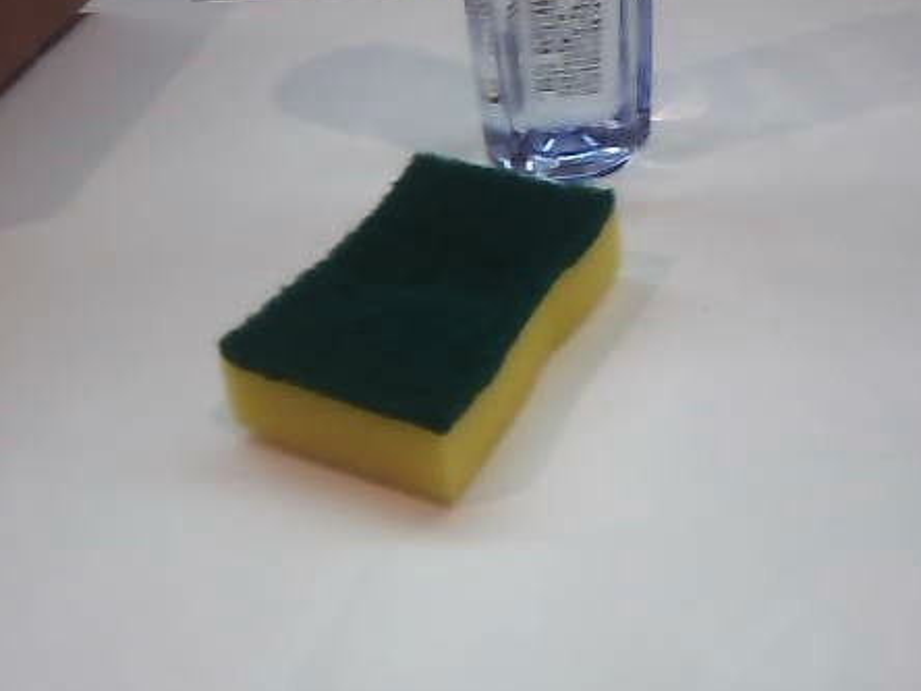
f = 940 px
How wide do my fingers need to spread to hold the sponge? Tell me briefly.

Around 0.070 metres across.

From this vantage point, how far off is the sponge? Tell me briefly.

Around 0.246 metres.

